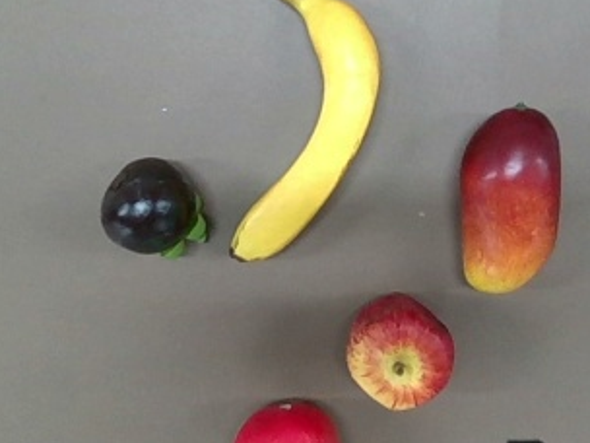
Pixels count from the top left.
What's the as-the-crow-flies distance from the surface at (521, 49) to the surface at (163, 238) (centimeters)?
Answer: about 26.2 cm
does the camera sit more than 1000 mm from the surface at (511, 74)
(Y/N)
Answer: N
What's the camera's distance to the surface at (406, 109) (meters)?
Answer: about 0.497 m
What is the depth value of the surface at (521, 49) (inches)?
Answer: about 18.9 in
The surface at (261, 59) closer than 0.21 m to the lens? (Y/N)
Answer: N
